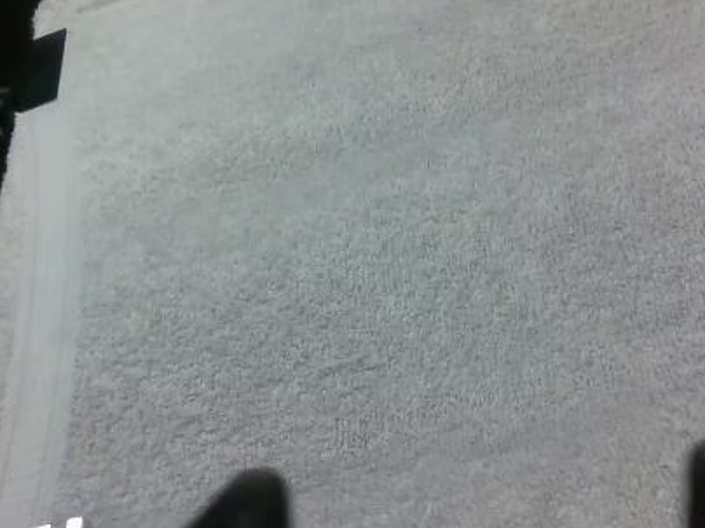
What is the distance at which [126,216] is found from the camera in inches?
18.31

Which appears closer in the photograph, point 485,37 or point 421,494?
point 421,494

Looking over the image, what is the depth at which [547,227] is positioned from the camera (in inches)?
15.16

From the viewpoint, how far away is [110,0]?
1.947 feet

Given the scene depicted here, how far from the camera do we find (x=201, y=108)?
502 mm

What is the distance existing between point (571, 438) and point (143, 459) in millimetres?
148

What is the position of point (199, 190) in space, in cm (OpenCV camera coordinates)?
(-6.5, -3.1, 46.2)

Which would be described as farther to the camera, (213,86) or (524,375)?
(213,86)

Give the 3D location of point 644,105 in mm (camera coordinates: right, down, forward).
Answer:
(114, -62, 409)

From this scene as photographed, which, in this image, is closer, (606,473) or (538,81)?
(606,473)

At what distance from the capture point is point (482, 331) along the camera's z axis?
36.3cm

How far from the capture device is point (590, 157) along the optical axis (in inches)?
15.78

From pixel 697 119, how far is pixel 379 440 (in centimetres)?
17.2

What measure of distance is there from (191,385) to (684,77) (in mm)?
224

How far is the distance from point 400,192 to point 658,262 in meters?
0.11

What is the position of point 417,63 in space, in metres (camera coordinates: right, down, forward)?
(0.029, -0.089, 0.473)

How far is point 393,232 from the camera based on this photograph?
408mm

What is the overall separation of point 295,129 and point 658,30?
160 mm

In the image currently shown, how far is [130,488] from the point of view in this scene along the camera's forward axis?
1.205 feet

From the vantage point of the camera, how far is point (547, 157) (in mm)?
408
